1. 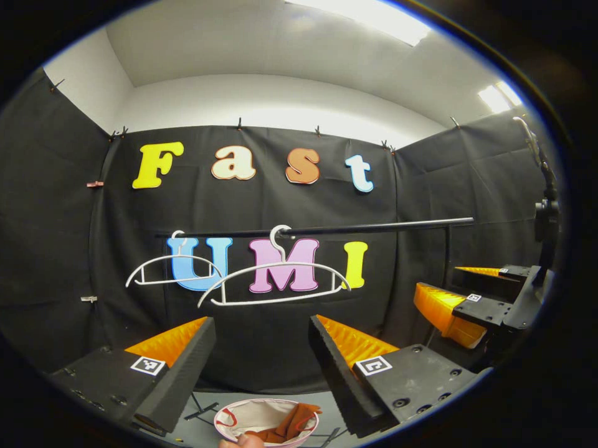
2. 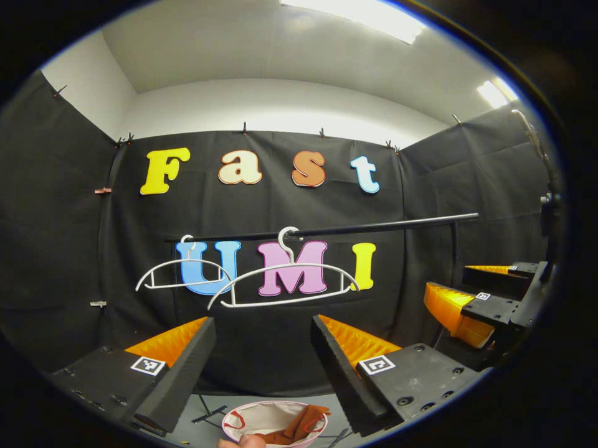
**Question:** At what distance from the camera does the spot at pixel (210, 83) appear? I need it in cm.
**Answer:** about 140.8cm

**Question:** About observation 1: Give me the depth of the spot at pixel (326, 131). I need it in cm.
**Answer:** about 126.1cm

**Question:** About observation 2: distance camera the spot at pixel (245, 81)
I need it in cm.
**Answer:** about 151.5cm

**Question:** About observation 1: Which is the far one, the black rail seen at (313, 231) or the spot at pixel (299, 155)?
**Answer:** the spot at pixel (299, 155)

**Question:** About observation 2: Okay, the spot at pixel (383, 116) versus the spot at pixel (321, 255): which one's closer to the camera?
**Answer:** the spot at pixel (321, 255)

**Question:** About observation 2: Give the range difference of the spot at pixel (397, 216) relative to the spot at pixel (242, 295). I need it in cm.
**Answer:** about 33.0cm

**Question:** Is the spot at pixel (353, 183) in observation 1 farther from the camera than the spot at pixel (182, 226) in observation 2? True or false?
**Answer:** true

